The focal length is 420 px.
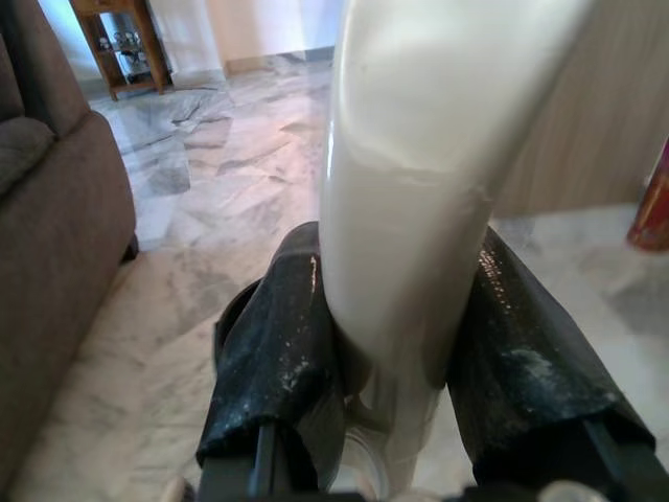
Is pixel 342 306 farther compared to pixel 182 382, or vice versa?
pixel 182 382

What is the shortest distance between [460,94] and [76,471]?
106.8cm

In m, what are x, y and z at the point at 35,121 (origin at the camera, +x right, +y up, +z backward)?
(-0.650, 0.261, -0.923)

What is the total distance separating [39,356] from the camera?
844 millimetres

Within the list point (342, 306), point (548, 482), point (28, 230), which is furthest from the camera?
point (28, 230)

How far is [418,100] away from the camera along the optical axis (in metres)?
0.083

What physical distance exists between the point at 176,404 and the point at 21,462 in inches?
11.53

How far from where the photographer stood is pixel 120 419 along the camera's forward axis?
922 millimetres

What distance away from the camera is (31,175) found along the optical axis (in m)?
0.872

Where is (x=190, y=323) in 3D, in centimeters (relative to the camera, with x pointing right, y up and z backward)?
(-37.7, -21.1, -111.0)

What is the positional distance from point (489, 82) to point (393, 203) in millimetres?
28

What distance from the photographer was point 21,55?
912 mm

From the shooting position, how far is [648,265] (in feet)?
3.637

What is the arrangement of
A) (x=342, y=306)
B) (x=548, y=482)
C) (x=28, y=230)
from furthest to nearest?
(x=28, y=230) > (x=548, y=482) > (x=342, y=306)

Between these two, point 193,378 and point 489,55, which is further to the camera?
point 193,378

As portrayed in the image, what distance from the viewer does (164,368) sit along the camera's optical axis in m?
1.007

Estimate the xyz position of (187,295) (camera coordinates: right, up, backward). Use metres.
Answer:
(-0.416, -0.149, -1.202)

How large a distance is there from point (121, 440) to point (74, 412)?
0.152 m

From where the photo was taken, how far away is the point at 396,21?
0.257 feet

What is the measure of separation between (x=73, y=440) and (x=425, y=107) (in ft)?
3.587

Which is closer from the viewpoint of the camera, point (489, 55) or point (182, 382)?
point (489, 55)

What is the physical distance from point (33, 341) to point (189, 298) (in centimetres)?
40.1

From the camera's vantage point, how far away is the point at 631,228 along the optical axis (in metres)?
1.165
